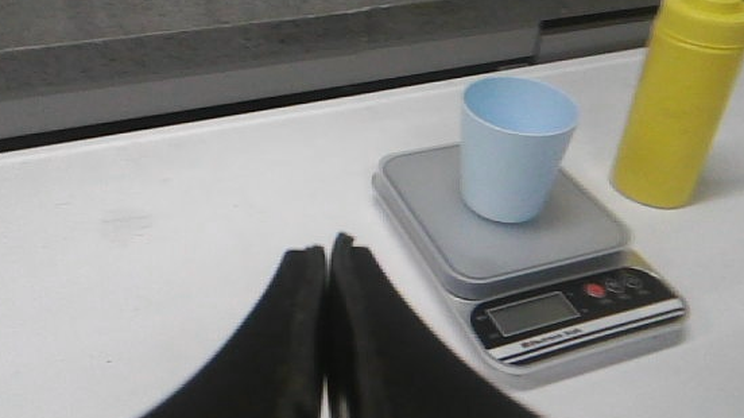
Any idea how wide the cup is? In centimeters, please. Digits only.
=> 6.5
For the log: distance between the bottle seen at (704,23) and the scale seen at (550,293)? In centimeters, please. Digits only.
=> 20.9
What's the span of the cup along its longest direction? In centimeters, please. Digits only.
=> 10.0
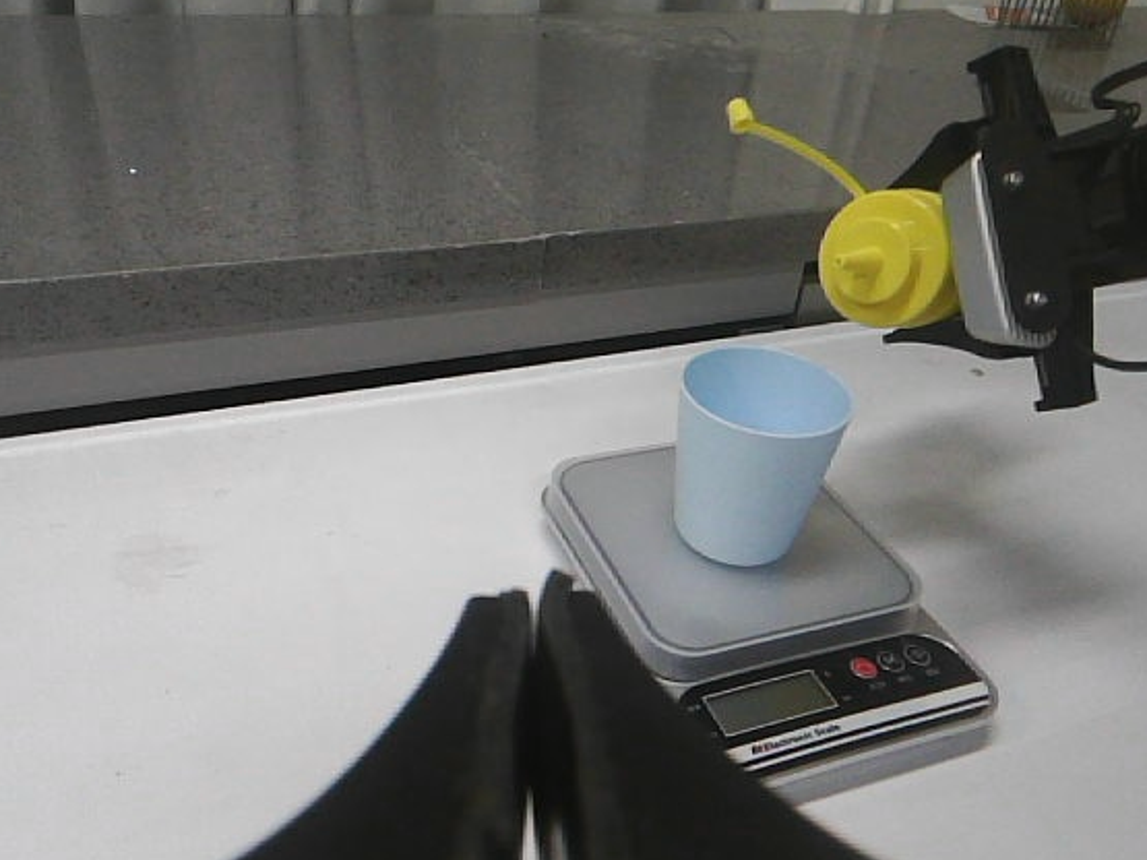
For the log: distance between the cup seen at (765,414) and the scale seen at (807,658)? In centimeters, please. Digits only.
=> 11.3
